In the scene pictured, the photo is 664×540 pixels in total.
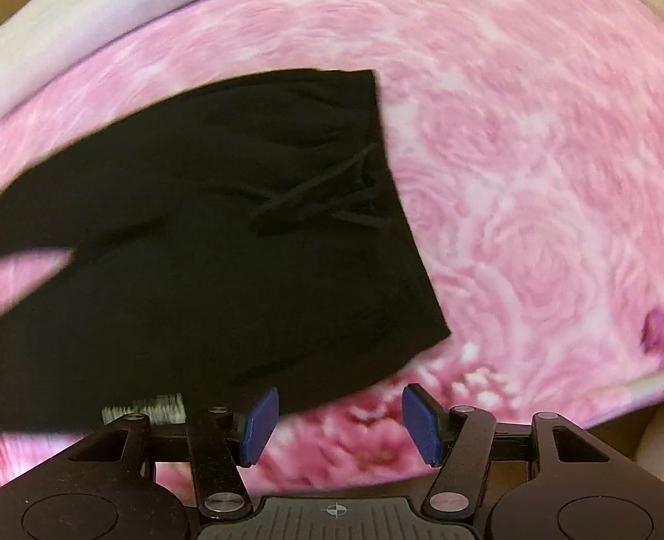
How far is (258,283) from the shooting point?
0.334m

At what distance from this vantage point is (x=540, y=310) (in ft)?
0.968

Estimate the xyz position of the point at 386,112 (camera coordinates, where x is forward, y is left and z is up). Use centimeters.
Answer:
(40.5, -6.1, 18.0)

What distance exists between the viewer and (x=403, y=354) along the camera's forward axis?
0.976ft

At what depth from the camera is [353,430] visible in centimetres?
28.8

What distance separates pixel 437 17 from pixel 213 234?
450 mm

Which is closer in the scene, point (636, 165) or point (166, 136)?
point (636, 165)

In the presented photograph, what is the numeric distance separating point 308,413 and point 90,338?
0.810 ft

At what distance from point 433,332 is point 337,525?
0.261 m

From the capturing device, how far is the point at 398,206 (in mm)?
344

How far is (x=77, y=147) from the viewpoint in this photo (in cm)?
47.7

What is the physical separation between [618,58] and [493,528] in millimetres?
650

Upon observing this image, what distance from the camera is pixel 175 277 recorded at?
0.347 meters

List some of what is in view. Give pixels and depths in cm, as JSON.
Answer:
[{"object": "tied drawstring", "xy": [331, 197], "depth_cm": 35.2}]

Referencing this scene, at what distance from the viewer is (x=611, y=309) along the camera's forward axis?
0.924 ft

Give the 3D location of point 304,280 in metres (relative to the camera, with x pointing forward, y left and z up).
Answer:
(0.329, 0.024, -0.009)
